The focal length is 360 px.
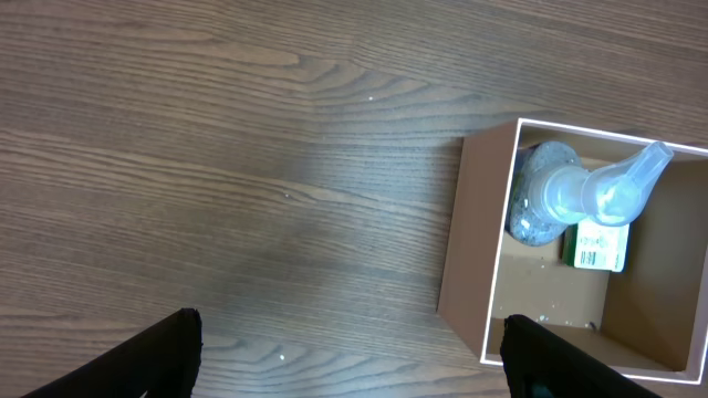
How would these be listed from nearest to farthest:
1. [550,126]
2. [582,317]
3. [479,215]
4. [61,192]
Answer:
[550,126] < [479,215] < [61,192] < [582,317]

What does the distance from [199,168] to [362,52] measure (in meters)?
0.192

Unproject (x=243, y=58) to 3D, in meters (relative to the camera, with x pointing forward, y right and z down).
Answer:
(0.339, -0.106, -0.135)

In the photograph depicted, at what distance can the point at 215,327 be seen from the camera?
1.136 feet

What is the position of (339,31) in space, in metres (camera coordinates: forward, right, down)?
(0.347, -0.016, -0.164)

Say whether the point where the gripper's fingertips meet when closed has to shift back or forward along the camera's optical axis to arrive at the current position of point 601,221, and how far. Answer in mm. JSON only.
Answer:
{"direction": "forward", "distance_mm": 113}

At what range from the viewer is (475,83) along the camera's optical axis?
1.187ft

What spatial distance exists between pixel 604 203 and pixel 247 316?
308 millimetres

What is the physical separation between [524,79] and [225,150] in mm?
309

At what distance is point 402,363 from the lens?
36.5cm

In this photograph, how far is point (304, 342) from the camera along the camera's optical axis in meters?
0.355

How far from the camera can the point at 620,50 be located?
376 mm

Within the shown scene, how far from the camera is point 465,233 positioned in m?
0.324

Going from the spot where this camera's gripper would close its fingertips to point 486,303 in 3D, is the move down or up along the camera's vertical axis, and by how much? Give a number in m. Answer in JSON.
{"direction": "down", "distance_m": 0.043}

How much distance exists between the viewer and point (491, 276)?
266mm

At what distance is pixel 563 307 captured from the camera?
37.9cm

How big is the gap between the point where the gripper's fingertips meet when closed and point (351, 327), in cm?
28.0

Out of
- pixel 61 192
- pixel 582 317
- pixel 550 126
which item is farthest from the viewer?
pixel 582 317

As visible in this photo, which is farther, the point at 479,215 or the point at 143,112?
the point at 143,112

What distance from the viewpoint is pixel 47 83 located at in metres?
0.324

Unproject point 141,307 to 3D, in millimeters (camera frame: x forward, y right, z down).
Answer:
(339, -204, 102)

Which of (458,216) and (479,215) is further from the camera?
(458,216)

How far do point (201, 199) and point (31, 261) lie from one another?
164 millimetres

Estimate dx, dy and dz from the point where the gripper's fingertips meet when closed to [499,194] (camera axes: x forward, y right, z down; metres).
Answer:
(0.175, 0.109, -0.039)

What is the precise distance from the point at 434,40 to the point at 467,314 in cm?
26.1

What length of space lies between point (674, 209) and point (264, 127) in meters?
0.383
